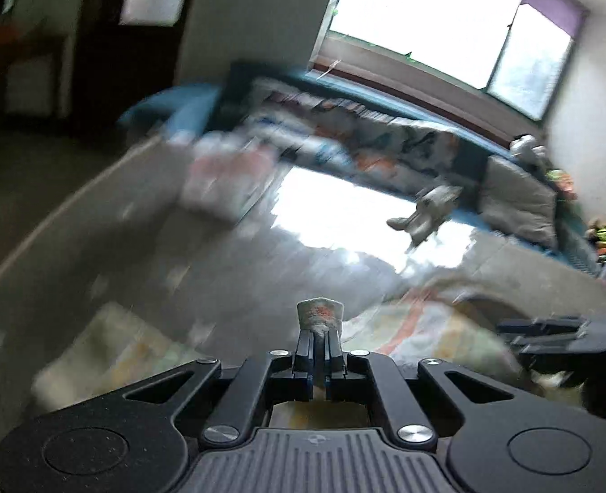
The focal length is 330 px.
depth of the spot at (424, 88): 217 centimetres
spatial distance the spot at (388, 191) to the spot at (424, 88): 122 centimetres
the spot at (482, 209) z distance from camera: 171 centimetres
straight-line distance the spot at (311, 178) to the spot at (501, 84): 260 centimetres
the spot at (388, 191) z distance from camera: 154 centimetres
